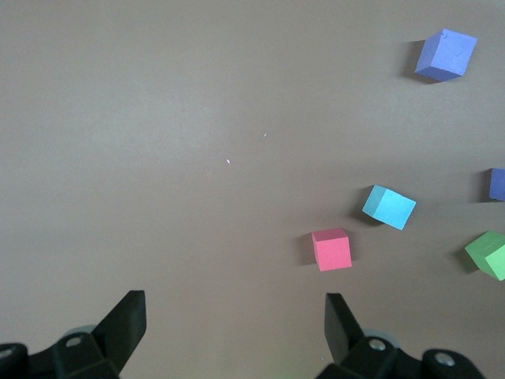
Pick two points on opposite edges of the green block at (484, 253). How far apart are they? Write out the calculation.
Actual size ≈ 7.8 cm
Opposite edges: (484, 233), (484, 272)
Apparent size = 272 - 233 = 39 px
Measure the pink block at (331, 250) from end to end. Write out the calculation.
Actual size ≈ 7.4 cm
Opposite edges: (329, 230), (334, 268)
Apparent size = √((334 - 329)² + (268 - 230)²) = 38 px
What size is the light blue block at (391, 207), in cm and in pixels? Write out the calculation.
Actual size ≈ 7.9 cm
Opposite edges: (369, 197), (409, 216)
Apparent size = √((409 - 369)² + (216 - 197)²) = 44 px
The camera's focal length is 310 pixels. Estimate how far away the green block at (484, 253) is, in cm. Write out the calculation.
Depth = focal length · actual size / apparent size = 310 · 7.8 / 39 = 62.0 cm
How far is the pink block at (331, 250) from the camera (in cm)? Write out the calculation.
Depth = focal length · actual size / apparent size = 310 · 7.4 / 38 = 60.4 cm
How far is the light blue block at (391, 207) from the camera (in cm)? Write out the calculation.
Depth = focal length · actual size / apparent size = 310 · 7.9 / 44 = 55.7 cm
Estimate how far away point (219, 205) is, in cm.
62.5
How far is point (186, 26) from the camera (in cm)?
56.8
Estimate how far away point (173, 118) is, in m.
0.60
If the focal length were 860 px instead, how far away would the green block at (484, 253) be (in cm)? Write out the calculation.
Depth = focal length · actual size / apparent size = 860 · 7.8 / 39 = 172.0 cm
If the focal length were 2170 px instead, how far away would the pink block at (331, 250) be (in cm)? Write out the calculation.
Depth = focal length · actual size / apparent size = 2170 · 7.4 / 38 = 422.6 cm
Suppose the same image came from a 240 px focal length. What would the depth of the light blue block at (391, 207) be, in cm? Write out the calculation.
Depth = focal length · actual size / apparent size = 240 · 7.9 / 44 = 43.1 cm
